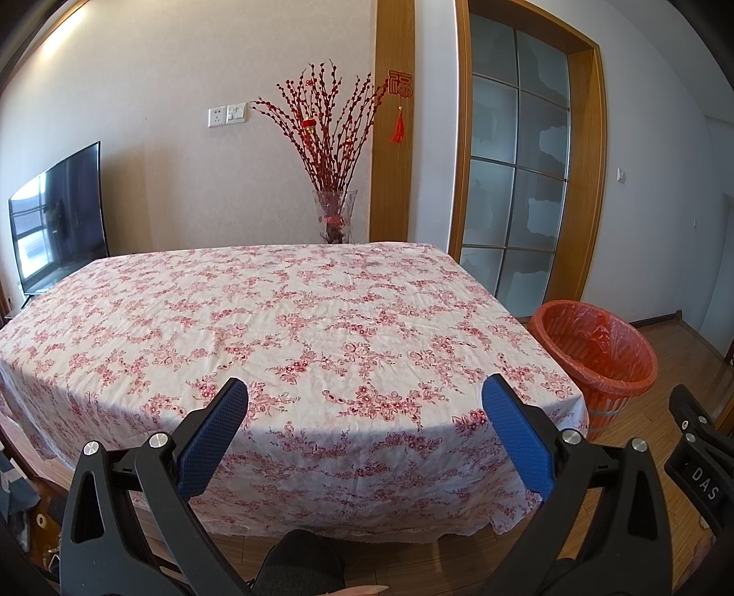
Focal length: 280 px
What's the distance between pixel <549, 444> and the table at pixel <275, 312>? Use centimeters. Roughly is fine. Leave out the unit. 39
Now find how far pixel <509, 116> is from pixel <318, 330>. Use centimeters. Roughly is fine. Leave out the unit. 165
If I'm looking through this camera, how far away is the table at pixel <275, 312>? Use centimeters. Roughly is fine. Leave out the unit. 41
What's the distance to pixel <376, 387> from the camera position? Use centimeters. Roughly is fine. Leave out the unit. 28
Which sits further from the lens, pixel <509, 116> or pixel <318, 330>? pixel <509, 116>
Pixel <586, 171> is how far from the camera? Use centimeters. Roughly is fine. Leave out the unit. 122
